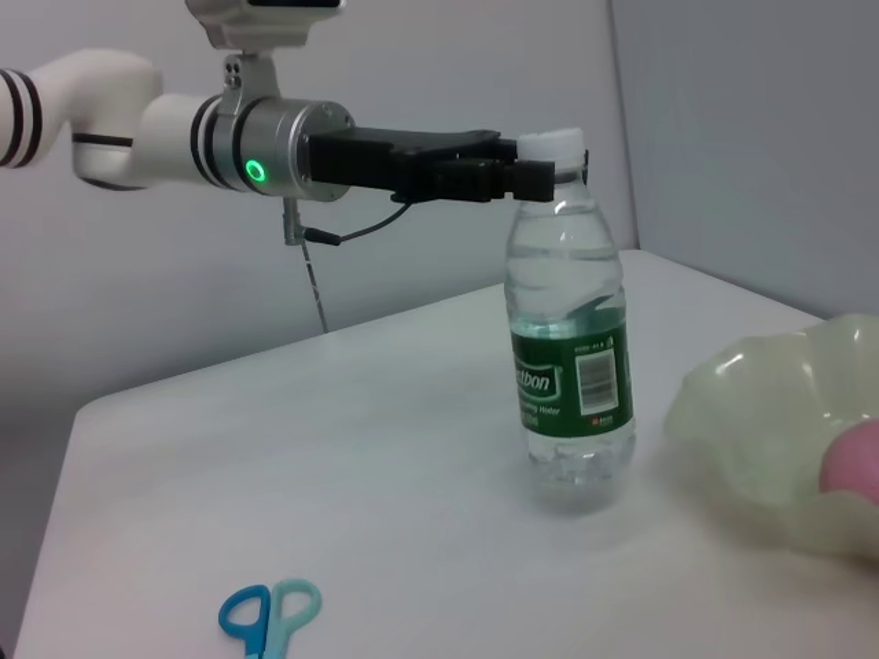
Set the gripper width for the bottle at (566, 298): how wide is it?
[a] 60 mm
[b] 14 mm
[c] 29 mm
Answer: a
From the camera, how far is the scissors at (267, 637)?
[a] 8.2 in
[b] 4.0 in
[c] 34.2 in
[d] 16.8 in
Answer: d
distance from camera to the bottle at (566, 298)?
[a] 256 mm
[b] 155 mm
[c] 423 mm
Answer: c
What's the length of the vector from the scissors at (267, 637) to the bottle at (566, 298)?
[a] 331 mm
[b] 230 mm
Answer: b
